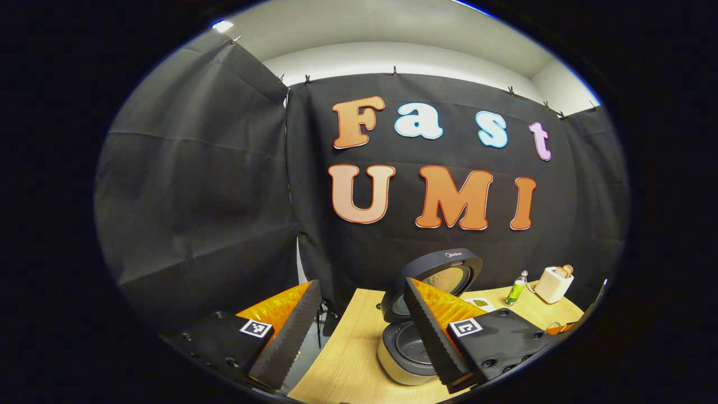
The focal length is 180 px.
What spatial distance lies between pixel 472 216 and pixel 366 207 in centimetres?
50.6

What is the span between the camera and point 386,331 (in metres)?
0.334

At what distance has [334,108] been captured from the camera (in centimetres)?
84.0

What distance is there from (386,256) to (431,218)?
1.000ft

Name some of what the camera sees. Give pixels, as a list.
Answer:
- rice cooker (401, 350)

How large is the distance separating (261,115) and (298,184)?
468 mm

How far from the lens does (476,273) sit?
1.051ft

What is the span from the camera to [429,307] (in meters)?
0.094

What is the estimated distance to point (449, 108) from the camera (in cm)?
68.0

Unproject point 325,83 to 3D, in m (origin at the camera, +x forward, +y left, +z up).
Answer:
(0.838, 0.198, 0.835)

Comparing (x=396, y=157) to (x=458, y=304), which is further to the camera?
(x=396, y=157)

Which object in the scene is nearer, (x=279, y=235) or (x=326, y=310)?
(x=279, y=235)

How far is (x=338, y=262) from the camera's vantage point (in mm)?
969

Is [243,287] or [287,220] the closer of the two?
[243,287]

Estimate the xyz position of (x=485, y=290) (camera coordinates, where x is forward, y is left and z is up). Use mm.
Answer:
(659, -669, -511)

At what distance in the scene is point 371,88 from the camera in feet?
2.569

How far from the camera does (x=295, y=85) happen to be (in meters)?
0.882

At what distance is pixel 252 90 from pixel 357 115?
57.3 cm
